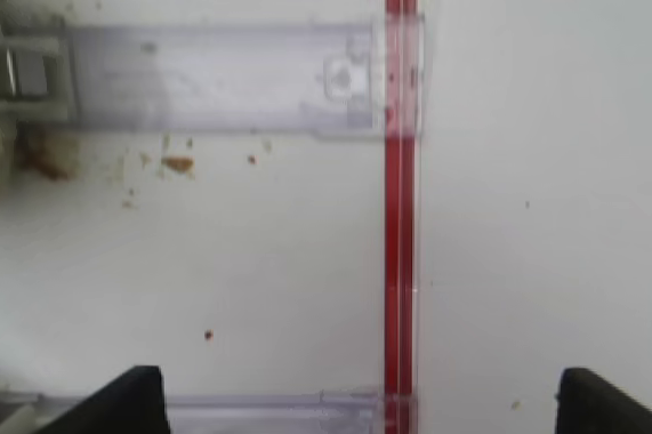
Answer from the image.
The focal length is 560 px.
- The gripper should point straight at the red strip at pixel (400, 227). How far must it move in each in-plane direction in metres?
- right 0.014 m; up 0.012 m
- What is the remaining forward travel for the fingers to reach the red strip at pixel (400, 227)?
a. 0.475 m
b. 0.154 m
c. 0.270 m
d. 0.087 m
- d.
